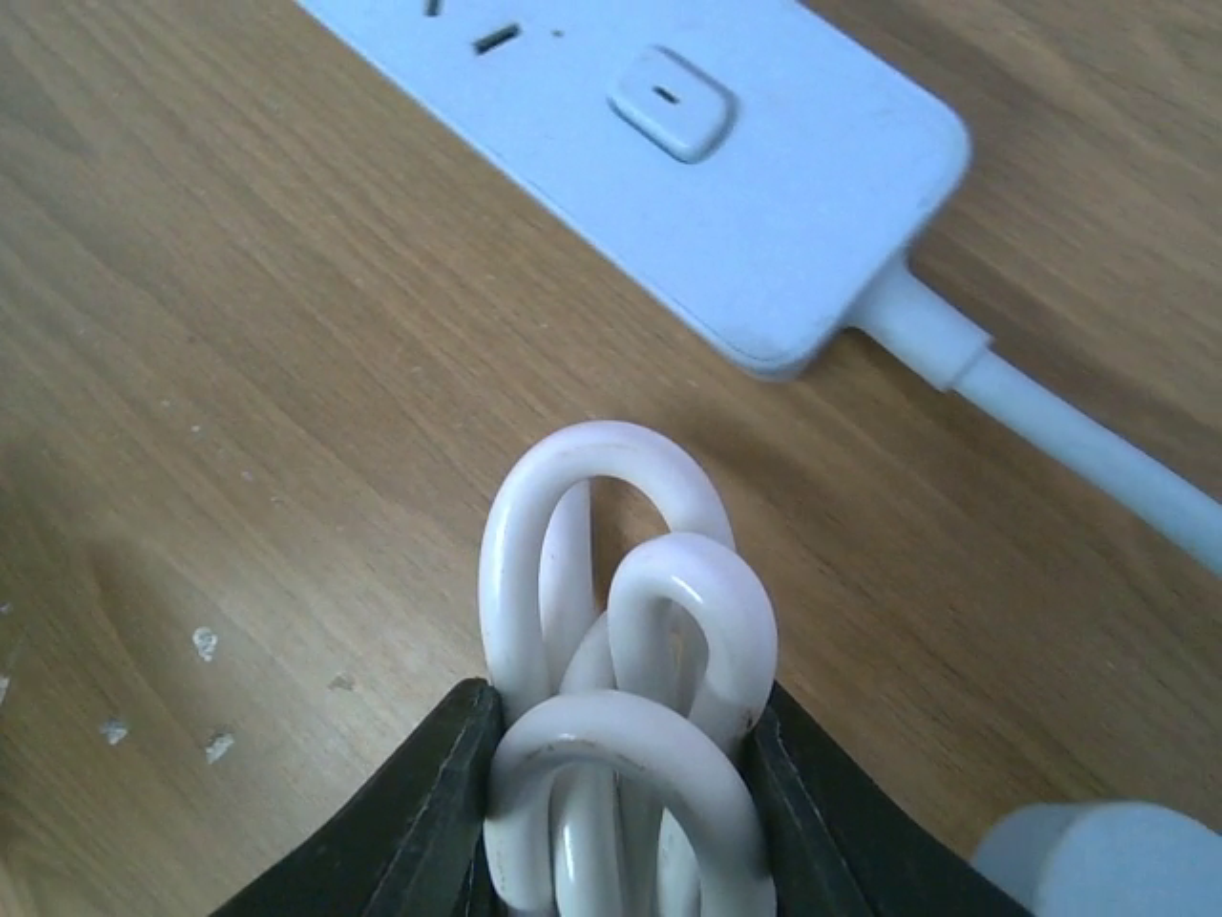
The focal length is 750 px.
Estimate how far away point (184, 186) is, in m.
0.161
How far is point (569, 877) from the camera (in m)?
0.090
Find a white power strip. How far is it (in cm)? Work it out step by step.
Pixel: (669, 134)
Edge pixels: (714, 346), (919, 87)
Span in pixels = √((919 - 714)² + (346 - 87)²) = 330 px
Actual span ≈ 4.3 cm
Distance from the camera = focal length · actual span / span in pixels = 750 · 4.3 / 330 = 9.8 cm
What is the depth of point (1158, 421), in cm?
11.4
